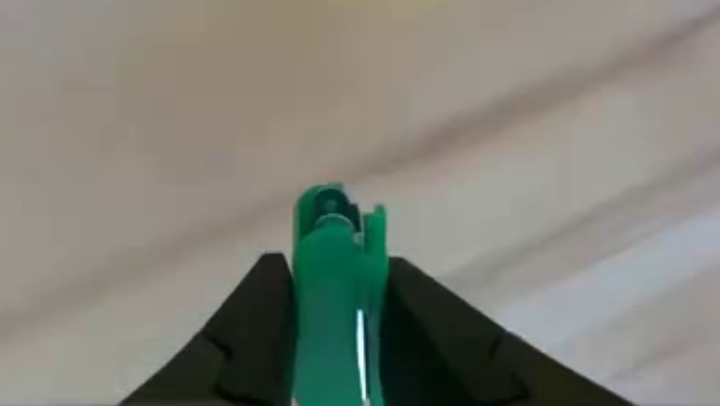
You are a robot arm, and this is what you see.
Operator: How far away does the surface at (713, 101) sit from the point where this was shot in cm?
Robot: 21.0
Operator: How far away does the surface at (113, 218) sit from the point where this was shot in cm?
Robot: 15.1
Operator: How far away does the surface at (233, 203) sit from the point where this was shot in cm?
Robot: 16.2
